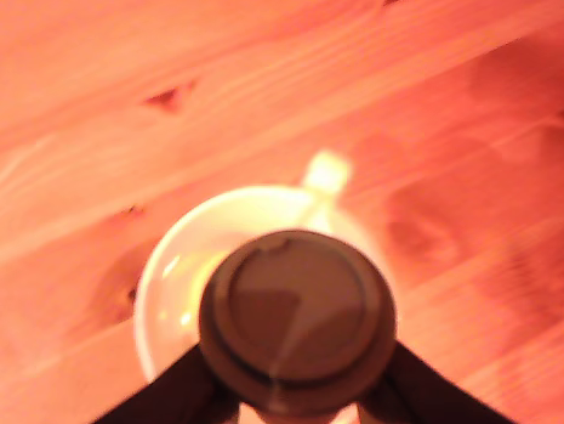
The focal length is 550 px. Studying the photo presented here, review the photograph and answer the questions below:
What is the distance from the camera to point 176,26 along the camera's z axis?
0.909 feet

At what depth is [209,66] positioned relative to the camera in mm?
275

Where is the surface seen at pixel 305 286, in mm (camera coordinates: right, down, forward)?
(4, 13, 98)

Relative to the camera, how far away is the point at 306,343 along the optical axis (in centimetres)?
9.1

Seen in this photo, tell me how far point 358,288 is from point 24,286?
190 mm

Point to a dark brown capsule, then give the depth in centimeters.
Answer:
(296, 322), 9.3 centimeters

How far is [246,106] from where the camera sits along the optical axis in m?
0.273

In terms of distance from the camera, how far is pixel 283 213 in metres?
0.189

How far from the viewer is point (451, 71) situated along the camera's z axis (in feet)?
0.969

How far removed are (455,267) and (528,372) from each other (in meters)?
0.059

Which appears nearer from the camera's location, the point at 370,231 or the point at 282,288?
the point at 282,288

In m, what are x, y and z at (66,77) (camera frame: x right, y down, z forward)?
(-0.104, -0.065, 0.262)

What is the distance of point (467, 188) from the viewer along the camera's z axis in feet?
0.922

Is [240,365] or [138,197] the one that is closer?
[240,365]

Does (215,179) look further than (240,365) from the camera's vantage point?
Yes

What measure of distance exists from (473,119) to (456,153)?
0.022 meters

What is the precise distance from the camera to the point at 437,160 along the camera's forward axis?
28.2cm

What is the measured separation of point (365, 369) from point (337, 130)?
0.652 ft
